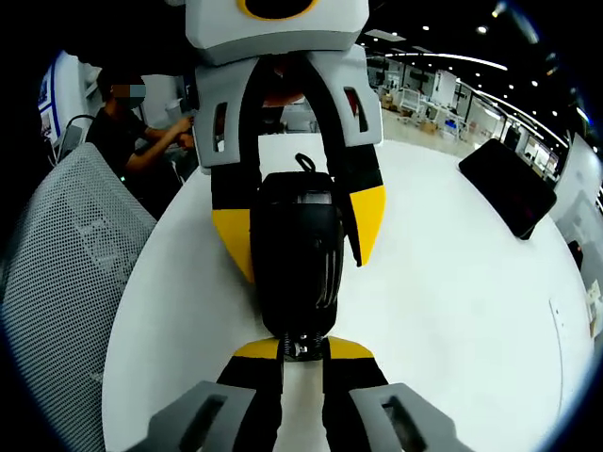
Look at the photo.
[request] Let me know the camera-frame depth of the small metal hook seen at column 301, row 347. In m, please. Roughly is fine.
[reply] 0.10m
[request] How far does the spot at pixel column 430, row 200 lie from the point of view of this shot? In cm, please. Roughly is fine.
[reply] 24cm
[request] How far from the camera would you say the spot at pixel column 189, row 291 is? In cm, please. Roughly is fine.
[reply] 15cm
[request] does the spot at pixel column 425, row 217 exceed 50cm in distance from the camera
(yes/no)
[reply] No
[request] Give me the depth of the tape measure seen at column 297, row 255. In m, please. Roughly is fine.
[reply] 0.09m
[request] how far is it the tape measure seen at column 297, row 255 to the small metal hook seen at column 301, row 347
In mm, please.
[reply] 58mm
